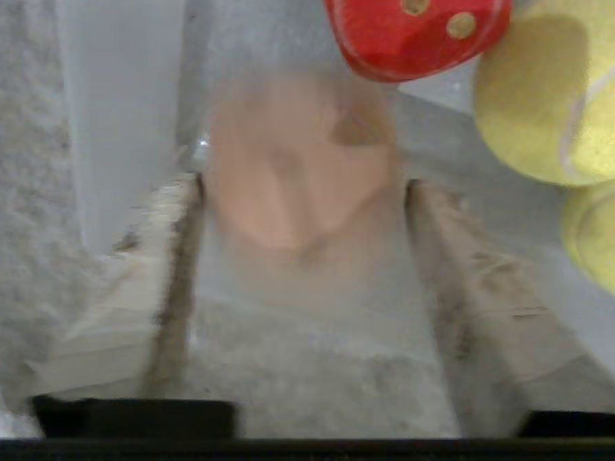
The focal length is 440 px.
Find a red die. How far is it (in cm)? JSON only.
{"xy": [418, 18], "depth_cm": 11.8}
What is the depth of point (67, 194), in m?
0.272
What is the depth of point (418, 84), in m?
0.182
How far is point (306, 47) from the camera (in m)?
0.184
